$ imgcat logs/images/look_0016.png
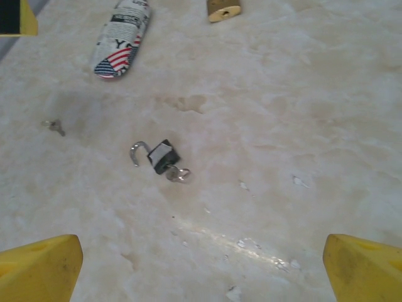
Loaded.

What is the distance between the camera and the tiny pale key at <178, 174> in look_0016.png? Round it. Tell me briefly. It's roughly 11 inches from the lens.
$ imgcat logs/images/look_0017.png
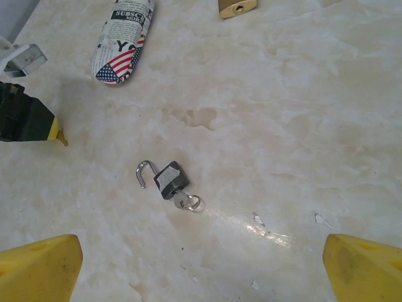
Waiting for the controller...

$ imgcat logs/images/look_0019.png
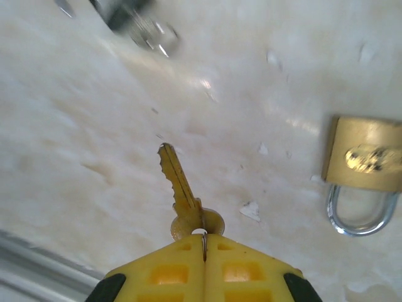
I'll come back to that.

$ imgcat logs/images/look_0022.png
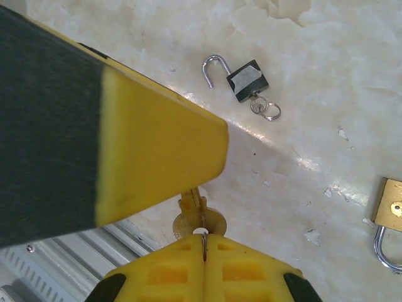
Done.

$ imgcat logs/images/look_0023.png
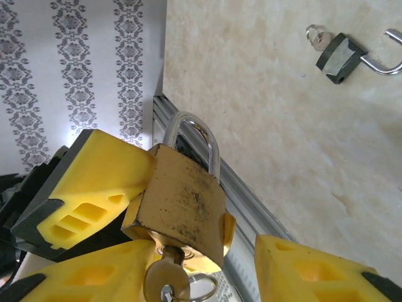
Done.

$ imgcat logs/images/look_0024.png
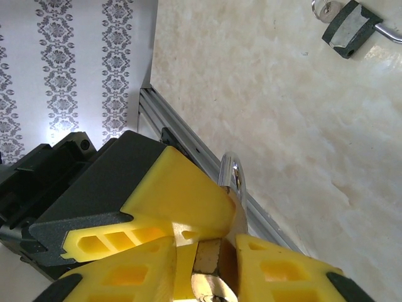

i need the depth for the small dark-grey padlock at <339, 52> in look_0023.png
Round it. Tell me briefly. Somewhere near 8 inches.
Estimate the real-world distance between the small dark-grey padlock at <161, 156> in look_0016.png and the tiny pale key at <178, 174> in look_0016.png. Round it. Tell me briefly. Roughly 1 inch in a straight line.
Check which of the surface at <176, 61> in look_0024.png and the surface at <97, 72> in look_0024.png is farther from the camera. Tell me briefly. The surface at <97, 72> in look_0024.png sits farther back.
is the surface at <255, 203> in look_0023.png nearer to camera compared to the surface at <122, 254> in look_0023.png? No
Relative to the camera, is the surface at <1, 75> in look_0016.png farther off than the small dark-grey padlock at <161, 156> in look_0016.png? Yes
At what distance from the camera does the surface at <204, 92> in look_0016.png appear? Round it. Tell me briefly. About 12 inches from the camera.
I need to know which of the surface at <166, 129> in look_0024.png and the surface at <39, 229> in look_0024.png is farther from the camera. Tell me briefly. Farther: the surface at <166, 129> in look_0024.png
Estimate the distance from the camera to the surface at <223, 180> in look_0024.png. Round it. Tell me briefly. 5 inches from the camera.
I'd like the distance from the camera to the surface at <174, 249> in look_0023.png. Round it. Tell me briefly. 4 inches or so.
